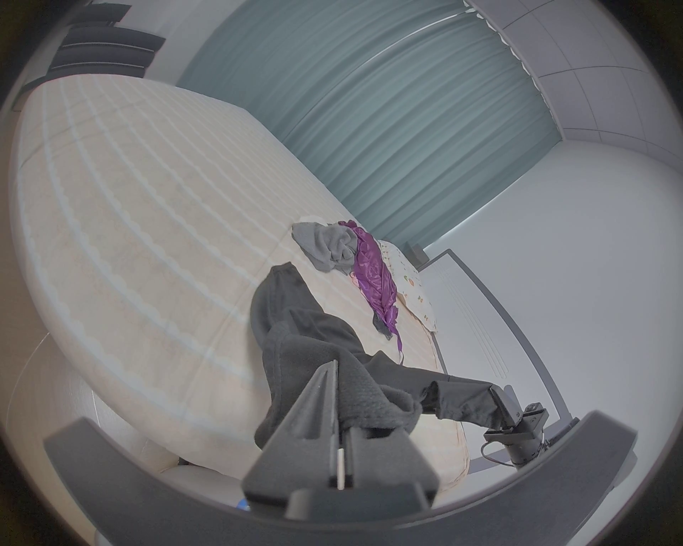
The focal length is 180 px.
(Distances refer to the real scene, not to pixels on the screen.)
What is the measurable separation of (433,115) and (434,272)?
134.9 centimetres

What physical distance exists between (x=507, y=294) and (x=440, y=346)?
0.490 metres

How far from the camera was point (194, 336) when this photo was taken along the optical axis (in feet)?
0.610

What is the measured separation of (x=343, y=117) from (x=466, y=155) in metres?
1.138

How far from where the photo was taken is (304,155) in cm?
144.9

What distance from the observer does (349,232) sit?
54.7cm

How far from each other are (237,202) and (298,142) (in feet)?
4.588

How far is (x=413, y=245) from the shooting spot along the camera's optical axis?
1.808 meters

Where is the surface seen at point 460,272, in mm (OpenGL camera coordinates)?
(873, 8, -1198)

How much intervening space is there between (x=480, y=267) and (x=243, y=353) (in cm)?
141.8

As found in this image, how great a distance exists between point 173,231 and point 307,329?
10.70 inches

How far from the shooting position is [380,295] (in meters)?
0.644

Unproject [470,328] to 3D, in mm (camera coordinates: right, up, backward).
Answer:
(717, -305, -866)

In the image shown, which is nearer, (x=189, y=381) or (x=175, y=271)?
(x=189, y=381)

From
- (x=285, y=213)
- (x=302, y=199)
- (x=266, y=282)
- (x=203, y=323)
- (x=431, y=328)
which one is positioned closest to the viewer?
(x=203, y=323)

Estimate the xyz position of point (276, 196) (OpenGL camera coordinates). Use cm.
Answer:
(-21.5, 25.7, -57.2)

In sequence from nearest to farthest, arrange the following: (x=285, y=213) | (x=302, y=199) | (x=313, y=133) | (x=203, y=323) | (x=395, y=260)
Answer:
(x=203, y=323) → (x=285, y=213) → (x=302, y=199) → (x=395, y=260) → (x=313, y=133)

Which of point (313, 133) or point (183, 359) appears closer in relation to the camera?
point (183, 359)

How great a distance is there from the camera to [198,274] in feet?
0.765

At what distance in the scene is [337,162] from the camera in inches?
57.70

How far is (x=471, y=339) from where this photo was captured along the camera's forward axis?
821 millimetres

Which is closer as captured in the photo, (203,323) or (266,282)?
(203,323)

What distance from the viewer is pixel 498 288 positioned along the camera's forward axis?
2.923 feet
